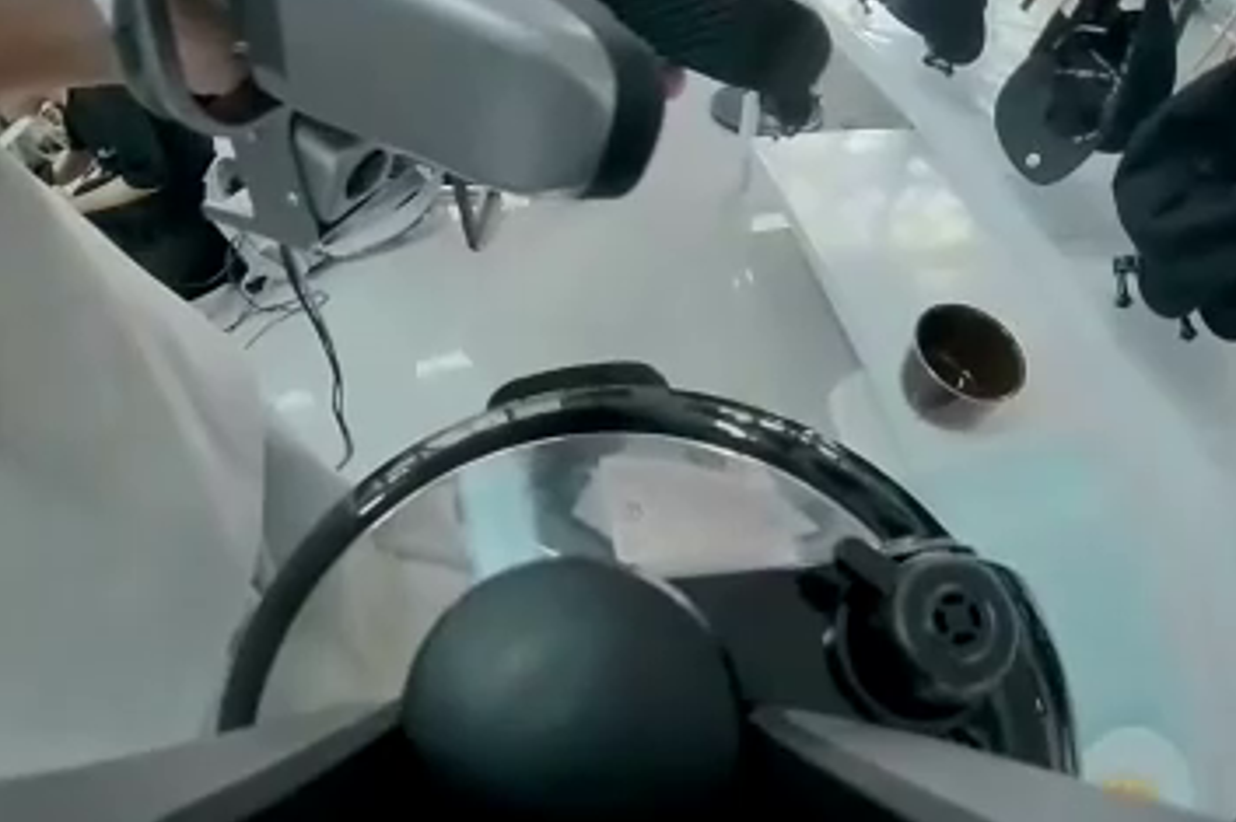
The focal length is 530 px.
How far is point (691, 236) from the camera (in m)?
1.42
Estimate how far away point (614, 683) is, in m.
0.07
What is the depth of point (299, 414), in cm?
129.4
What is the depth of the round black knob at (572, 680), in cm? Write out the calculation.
True span ≈ 4.0 cm
Opposite edges: (572, 557), (572, 820)
Span in the image = 820 - 557 = 263 px
Distance = focal length · true span / span in the image = 530 · 4.0 / 263 = 8.1 cm
